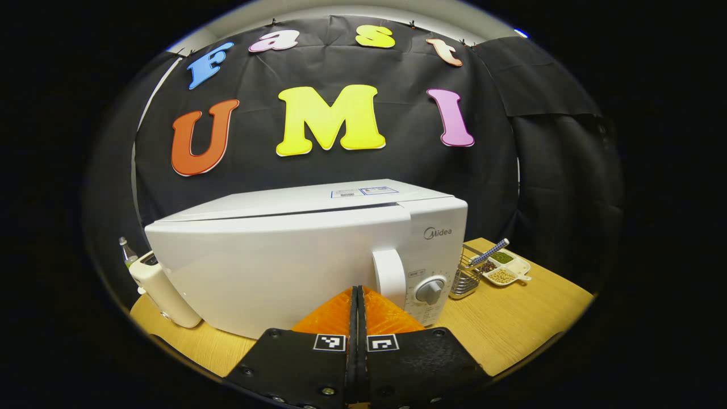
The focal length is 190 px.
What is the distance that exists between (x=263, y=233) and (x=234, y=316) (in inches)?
6.05

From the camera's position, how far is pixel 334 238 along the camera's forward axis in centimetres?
13.2

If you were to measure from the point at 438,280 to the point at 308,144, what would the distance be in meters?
0.501

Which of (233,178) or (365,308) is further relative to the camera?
(233,178)

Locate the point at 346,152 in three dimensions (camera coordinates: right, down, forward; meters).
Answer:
(-0.049, -0.187, 0.521)

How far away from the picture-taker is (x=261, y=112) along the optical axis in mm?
429

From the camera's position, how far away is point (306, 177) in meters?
0.505

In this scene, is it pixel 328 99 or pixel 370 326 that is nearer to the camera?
pixel 370 326

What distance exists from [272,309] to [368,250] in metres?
0.128

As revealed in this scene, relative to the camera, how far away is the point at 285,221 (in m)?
0.130

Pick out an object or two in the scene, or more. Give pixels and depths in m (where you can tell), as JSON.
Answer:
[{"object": "small bottle", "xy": [128, 250]}, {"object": "wooden table", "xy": [528, 318]}, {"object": "white microwave", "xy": [272, 267], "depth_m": 0.130}, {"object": "grey dial", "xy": [430, 289], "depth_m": 0.161}, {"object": "white appliance", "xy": [162, 289]}, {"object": "wire basket", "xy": [466, 278]}]

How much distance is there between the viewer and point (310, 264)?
135 millimetres

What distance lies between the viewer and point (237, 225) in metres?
0.123

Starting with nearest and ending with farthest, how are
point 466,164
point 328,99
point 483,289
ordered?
point 483,289 → point 328,99 → point 466,164

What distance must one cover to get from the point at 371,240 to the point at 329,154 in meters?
0.439

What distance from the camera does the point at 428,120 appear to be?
1.782 feet

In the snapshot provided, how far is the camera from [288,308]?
145mm

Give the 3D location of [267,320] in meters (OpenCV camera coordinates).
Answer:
(-0.108, 0.144, 0.146)
